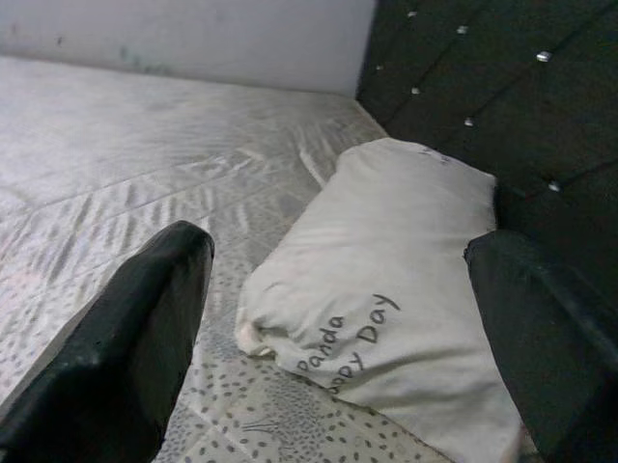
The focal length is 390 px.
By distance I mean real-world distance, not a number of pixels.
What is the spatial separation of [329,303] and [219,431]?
182mm

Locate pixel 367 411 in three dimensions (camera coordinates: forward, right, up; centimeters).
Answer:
(47.6, 7.0, -22.3)

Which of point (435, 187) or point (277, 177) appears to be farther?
point (277, 177)

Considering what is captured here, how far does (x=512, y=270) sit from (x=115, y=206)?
0.736m

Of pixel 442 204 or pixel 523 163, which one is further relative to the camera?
pixel 523 163

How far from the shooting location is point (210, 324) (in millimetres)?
535

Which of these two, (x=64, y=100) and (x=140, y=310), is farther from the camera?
(x=64, y=100)

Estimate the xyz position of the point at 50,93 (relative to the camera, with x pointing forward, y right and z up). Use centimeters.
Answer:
(105.5, -69.5, 36.0)

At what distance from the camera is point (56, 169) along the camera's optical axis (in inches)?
30.31

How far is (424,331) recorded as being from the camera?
44.5 cm

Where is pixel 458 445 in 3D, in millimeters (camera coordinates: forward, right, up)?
(433, 163, -240)

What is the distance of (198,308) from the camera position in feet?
0.310

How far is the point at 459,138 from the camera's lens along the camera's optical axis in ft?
3.081

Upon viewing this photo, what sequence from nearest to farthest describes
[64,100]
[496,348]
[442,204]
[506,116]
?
[496,348] → [442,204] → [506,116] → [64,100]

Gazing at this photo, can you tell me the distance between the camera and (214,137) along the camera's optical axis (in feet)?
3.349

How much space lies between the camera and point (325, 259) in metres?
0.504

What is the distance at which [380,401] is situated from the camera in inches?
18.04

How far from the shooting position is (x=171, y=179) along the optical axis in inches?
32.07

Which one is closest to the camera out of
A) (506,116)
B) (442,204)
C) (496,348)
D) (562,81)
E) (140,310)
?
(140,310)

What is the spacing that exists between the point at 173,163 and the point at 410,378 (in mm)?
676

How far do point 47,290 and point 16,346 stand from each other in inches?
3.53

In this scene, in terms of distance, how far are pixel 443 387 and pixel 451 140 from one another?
0.690 metres

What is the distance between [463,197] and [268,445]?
18.21 inches
